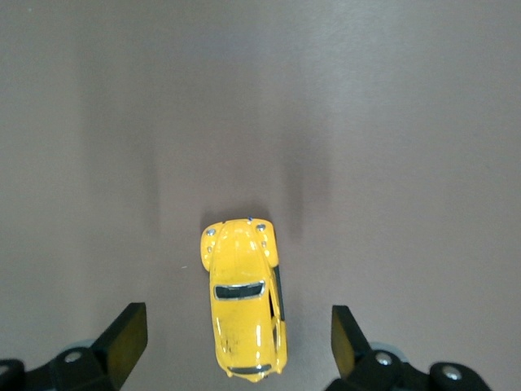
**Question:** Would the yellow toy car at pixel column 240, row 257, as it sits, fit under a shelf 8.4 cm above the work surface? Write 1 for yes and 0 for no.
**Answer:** 1

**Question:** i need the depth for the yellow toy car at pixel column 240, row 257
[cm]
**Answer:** Approximately 18.4 cm.

